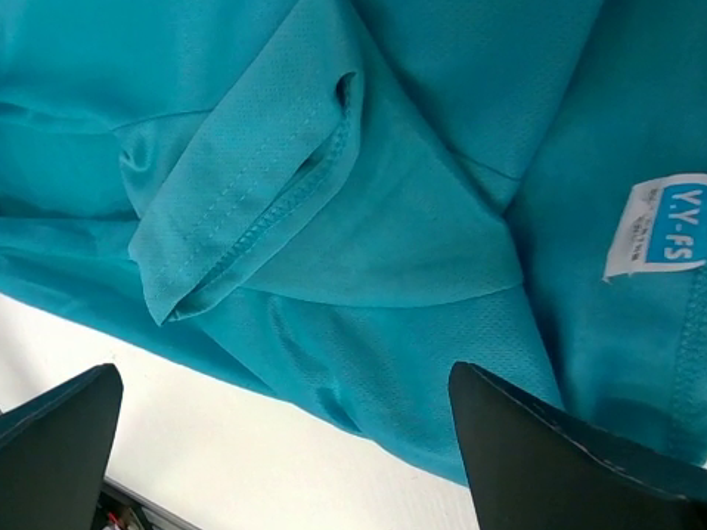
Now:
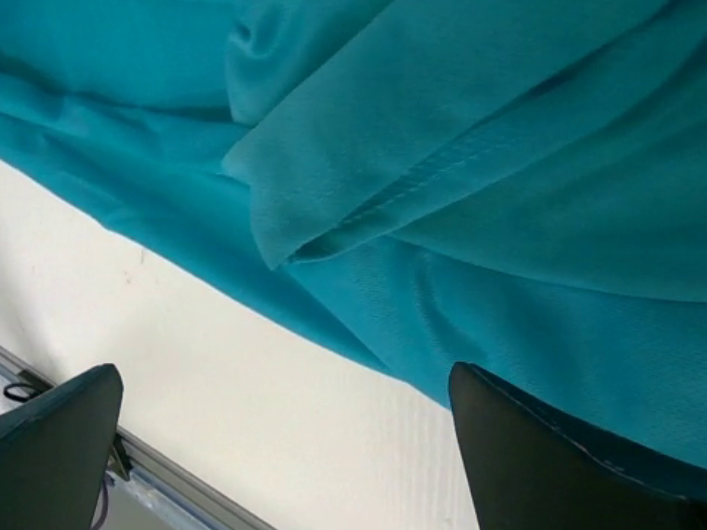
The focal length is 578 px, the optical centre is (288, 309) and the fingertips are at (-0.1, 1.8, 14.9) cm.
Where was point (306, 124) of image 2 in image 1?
[164, 216]
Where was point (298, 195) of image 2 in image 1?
[168, 267]
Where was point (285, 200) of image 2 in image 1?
[160, 272]
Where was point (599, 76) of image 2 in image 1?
[334, 155]
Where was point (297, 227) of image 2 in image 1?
[170, 291]
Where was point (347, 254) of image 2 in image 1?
[222, 306]
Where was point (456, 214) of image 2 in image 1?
[287, 264]
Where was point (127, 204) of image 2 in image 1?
[76, 297]
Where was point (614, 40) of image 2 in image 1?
[332, 132]
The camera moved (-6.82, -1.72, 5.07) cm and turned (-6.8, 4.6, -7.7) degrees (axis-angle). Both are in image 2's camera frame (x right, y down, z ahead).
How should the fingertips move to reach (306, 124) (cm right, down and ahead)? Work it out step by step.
In image 1: (164, 216)
Lens distortion: small
Corrected for the turn = (164, 216) rotated by (6.8, -4.6, 7.7) degrees = (129, 121)
Parallax in x = 129 - 306 = -177 px
Pixels from centre = 129 - 288 = -159 px
Depth = (focal length * move right - pixels from centre * move ahead) / parallax = (578 * (-6.82) - (-159) * 5.07) / (-177) = (-3941.96 - (-806.13)) / (-177) = -3135.83 / (-177) = 17.7 cm
Right of the camera = (x - centre x) * depth / focal length = (306 - 288) * 17.7 / 578 = 0.6 cm
Down from the camera = (y - centre y) * depth / focal length = (124 - 309) * 17.7 / 578 = -5.7 cm
From the fingertips = (right, down, depth) - fingertips = (0.6, -5.7, 17.7) - (-0.1, 1.8, 14.9) = (0.7, -7.5, 2.8) cm
Would closing now pinch that exact spot? no
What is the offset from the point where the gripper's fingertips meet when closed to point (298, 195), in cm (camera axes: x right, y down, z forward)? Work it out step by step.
In image 1: (168, 267)
Lens distortion: small
Corrected for the turn = (168, 267) rotated by (6.8, -4.6, 7.7) degrees = (128, 176)
Parallax in x = 128 - 298 = -170 px
Pixels from centre = 128 - 288 = -160 px
Depth = (focal length * move right - pixels from centre * move ahead) / parallax = (578 * (-6.82) - (-160) * 5.07) / (-170) = (-3941.96 - (-811.2)) / (-170) = -3130.76 / (-170) = 18.4 cm
Right of the camera = (x - centre x) * depth / focal length = (298 - 288) * 18.4 / 578 = 0.3 cm
Down from the camera = (y - centre y) * depth / focal length = (195 - 309) * 18.4 / 578 = -3.6 cm
From the fingertips = (right, down, depth) - fingertips = (0.3, -3.6, 18.4) - (-0.1, 1.8, 14.9) = (0.4, -5.4, 3.5) cm
Would closing now pinch that exact spot? no
